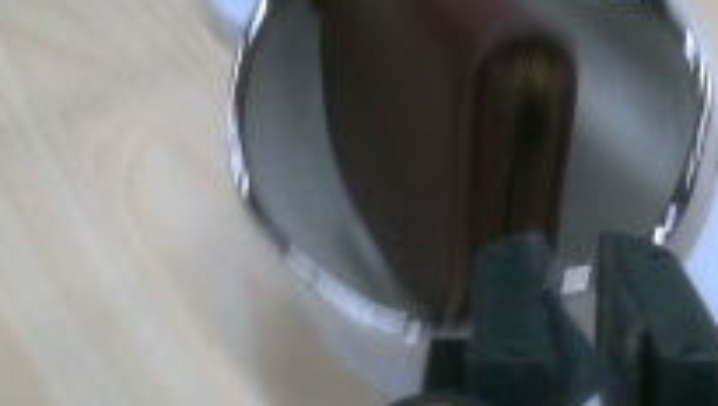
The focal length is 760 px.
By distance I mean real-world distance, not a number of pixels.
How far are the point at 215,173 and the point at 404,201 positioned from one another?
132mm

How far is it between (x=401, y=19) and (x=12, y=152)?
0.19m

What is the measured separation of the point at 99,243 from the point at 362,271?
4.75 inches

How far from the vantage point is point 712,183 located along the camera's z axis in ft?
0.61

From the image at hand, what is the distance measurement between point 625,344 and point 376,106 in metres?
0.11

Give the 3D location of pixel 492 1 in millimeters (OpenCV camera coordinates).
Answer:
(25, -38, 143)

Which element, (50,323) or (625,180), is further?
(50,323)

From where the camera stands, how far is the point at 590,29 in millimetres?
186

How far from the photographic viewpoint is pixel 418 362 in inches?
8.99

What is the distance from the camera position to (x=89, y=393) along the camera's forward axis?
0.25 meters

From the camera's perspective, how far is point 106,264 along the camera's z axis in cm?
27.4

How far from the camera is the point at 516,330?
0.08 metres

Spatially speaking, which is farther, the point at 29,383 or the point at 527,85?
the point at 29,383

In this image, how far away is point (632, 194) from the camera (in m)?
0.18

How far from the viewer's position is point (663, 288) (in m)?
0.08

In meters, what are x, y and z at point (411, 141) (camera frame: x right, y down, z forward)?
(0.012, -0.013, 0.168)

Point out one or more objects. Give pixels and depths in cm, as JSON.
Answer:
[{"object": "round silver dish", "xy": [285, 222], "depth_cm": 20.3}]

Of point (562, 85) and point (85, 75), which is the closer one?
point (562, 85)
